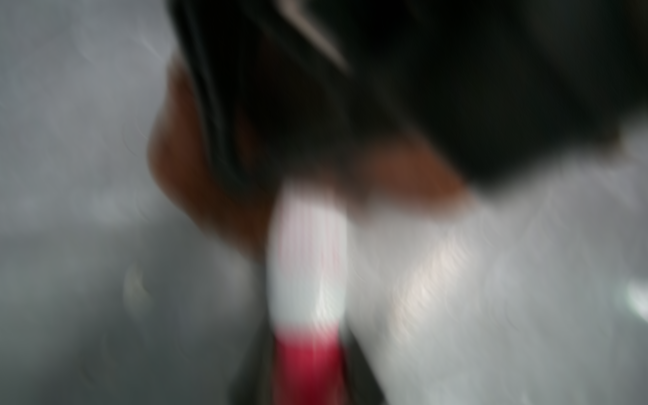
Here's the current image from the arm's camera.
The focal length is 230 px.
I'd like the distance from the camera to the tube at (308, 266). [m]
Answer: 0.085 m.
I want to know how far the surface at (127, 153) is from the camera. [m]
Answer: 0.119 m.
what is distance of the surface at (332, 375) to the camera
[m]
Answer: 0.067 m.
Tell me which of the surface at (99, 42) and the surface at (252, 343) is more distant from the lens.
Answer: The surface at (99, 42).
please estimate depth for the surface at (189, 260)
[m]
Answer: 0.109 m.
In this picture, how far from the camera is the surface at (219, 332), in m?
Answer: 0.103 m.
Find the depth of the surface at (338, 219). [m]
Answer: 0.094 m.
